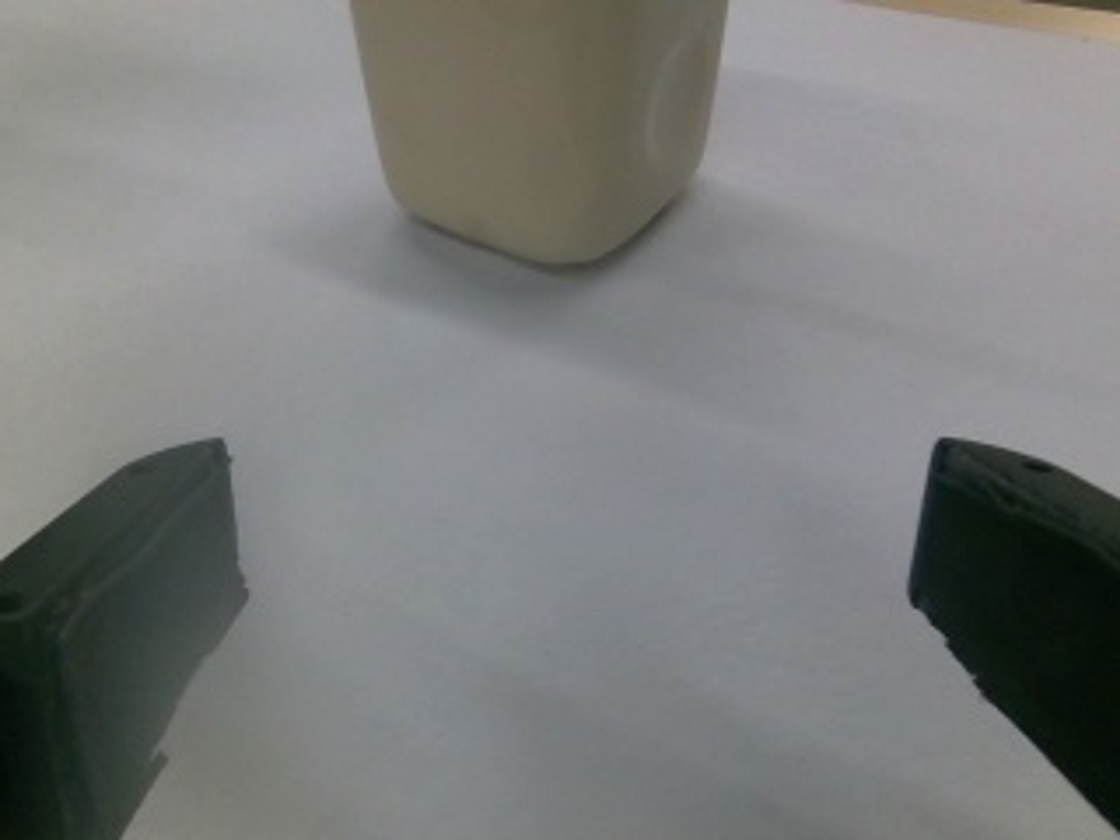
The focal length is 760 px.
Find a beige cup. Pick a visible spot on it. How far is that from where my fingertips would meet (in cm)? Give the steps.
Where the fingertips would meet: pixel (566, 463), depth ≈ 11.2 cm
Beige cup: pixel (540, 96), depth ≈ 17.4 cm
Forward = object depth − fingertip depth = 17.4 − 11.2 = 6.2 cm
Right of the fingertips ≈ -0.1 cm
Down from the fingertips ≈ -8.0 cm
Total distance = √(forward² + right² + down²) = √(6.2² + (-0.1)² + (-8.0)²) = 10.1 cm
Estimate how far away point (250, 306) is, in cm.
21.3
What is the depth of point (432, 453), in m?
0.17
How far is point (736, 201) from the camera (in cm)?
23.6
